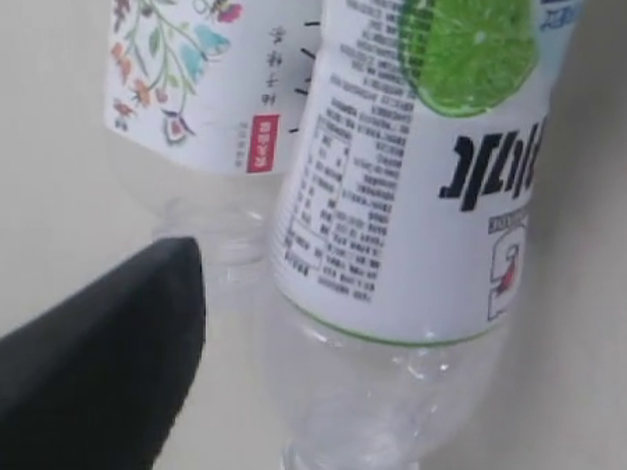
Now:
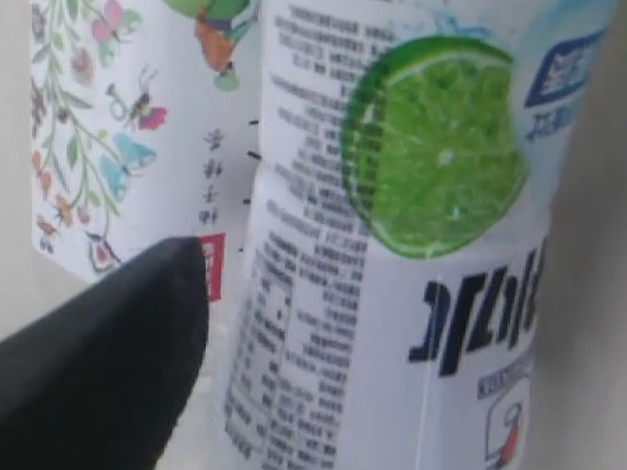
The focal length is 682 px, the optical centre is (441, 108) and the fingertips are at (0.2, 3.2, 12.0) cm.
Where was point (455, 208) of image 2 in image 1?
[483, 79]
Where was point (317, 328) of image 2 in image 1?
[370, 171]
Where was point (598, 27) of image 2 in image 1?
out of view
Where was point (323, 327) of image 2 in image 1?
[374, 170]
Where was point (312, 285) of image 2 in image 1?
[367, 138]
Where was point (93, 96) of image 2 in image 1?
out of view
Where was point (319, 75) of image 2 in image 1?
out of view
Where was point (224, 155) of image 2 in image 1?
[284, 48]
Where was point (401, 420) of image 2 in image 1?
[430, 242]
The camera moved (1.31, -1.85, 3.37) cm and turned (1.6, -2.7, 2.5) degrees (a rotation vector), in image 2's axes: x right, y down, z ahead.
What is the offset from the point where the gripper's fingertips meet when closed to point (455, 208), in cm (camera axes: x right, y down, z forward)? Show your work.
Same point in image 1: (483, 79)
Lens distortion: small
With the camera's turn undone = (483, 79) rotated by (-1.6, 2.7, -2.5) degrees = (514, 95)
Shift in y = 95 - 208 = -113 px
Pixels from centre = 95 - 108 = -13 px
Depth = (focal length × move down - pixels from centre × move ahead) / shift = (682 × (-1.85) - (-13) × 3.37) / (-113) = (-1261.7 - (-43.81)) / (-113) = -1217.89 / (-113) = 10.8 cm
Right of the camera = (x - centre x) × depth / focal length = (455 - 441) × 10.8 / 682 = 0.2 cm
Down from the camera = (y - centre y) × depth / focal length = (208 - 108) × 10.8 / 682 = 1.6 cm
Offset = (right, down, depth) - fingertips = (0.2, 1.6, 10.8) - (0.2, 3.2, 12.0) = (0.0, -1.6, -1.2) cm
Would closing now pinch that exact spot? no
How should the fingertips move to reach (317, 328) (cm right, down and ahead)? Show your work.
Same point in image 1: (370, 171)
Lens distortion: small
With the camera's turn undone = (370, 171) rotated by (-1.6, 2.7, -2.5) degrees = (405, 192)
Shift in y = 192 - 328 = -136 px
Pixels from centre = 192 - 108 = 84 px
Depth = (focal length × move down - pixels from centre × move ahead) / shift = (682 × (-1.85) - 84 × 3.37) / (-136) = (-1261.7 - 283.08) / (-136) = -1544.78 / (-136) = 11.4 cm
Right of the camera = (x - centre x) × depth / focal length = (317 - 441) × 11.4 / 682 = -2.1 cm
Down from the camera = (y - centre y) × depth / focal length = (328 - 108) × 11.4 / 682 = 3.7 cm
Offset = (right, down, depth) - fingertips = (-2.1, 3.7, 11.4) - (0.2, 3.2, 12.0) = (-2.3, 0.5, -0.6) cm
Would closing now pinch that exact spot? maybe
